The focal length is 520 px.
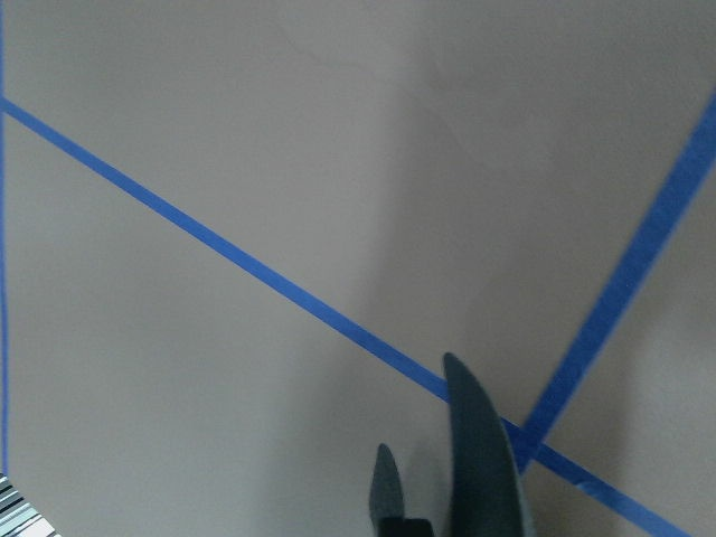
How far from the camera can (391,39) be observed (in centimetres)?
21.1

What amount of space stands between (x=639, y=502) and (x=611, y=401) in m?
0.046

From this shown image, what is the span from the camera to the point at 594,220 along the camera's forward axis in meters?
0.190

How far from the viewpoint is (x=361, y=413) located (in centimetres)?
27.2

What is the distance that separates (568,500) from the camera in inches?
8.82

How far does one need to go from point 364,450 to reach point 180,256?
0.511ft

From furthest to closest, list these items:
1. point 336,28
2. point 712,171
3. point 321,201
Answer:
1. point 321,201
2. point 336,28
3. point 712,171

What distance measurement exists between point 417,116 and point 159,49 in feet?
0.511

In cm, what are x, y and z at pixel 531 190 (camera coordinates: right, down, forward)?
(6.7, -2.9, 19.9)

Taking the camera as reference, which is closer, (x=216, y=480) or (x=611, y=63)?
(x=611, y=63)

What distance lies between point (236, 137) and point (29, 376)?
0.338 metres

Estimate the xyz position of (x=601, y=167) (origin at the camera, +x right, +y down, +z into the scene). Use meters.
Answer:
(0.087, -0.036, 0.185)

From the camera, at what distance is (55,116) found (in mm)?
338

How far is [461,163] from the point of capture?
0.210 m

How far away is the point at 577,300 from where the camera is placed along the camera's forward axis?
0.658ft

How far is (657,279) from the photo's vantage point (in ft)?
0.606

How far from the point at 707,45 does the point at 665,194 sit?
1.87 inches

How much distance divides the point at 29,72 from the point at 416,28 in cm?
27.9

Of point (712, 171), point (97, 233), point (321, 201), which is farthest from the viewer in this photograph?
point (97, 233)

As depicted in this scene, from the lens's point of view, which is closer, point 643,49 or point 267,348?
point 643,49

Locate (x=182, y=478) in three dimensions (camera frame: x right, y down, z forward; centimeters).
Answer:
(-12.6, 15.2, 37.1)

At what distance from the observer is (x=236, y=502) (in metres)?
0.348

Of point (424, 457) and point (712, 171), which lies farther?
point (424, 457)
